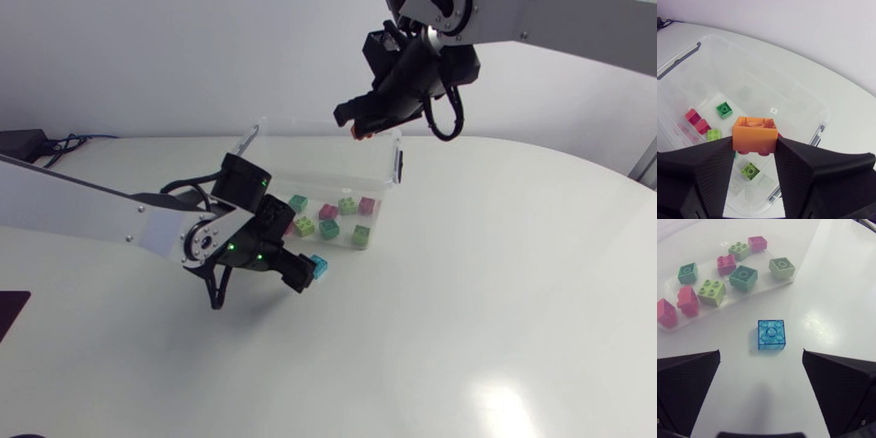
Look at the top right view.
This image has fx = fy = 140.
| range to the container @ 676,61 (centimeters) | 22 |
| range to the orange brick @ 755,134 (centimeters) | 9 |
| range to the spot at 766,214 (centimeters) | 25 |
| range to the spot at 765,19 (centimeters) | 44 |
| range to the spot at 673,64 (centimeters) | 21 |
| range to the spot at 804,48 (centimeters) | 48 |
